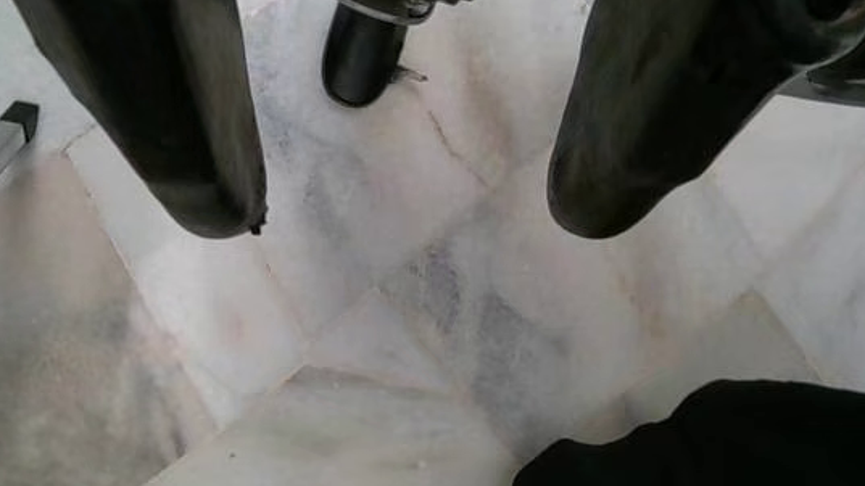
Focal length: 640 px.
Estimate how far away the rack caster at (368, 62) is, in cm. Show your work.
True span ≈ 7.0 cm
Edge pixels: (324, 48), (396, 72)
Span in the image = sqrt((396 - 324)^2 + (72 - 48)^2) = 76 px
Distance = focal length * true span / span in the image = 640 * 7.0 / 76 = 58.9 cm
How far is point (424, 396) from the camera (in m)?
0.68
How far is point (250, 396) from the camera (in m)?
0.65
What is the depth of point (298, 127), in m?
0.63
